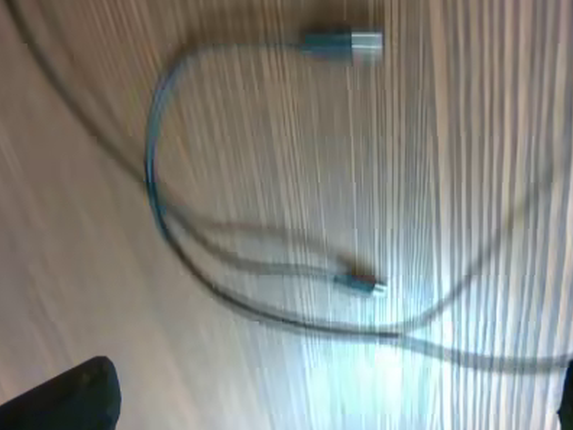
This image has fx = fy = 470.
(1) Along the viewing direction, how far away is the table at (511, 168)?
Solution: The table at (511, 168) sits about 20 cm away.
